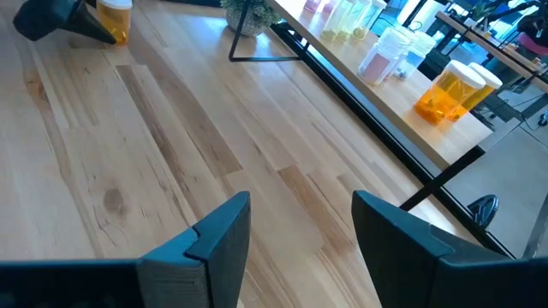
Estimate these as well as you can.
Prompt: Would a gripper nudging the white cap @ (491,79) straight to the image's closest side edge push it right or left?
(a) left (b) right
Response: b

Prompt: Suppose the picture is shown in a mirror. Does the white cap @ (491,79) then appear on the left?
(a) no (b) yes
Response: b

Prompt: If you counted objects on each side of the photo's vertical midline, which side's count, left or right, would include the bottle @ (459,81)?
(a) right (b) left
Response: a

